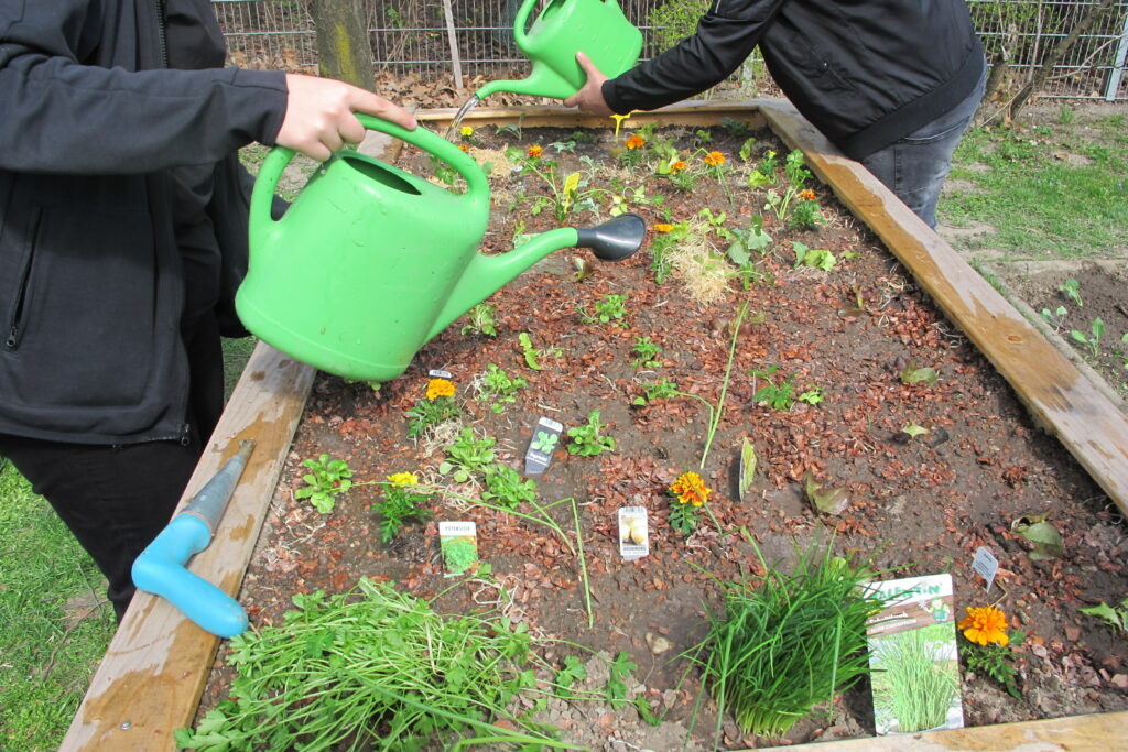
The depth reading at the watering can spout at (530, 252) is 156 cm.
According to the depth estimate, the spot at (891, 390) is 174 cm from the camera.
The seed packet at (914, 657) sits 126 cm from the camera.
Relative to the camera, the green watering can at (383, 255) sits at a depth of 135 cm.
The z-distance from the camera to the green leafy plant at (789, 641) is 121 cm.
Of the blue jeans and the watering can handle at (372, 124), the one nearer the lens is the watering can handle.
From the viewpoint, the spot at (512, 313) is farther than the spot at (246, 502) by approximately 48 cm.
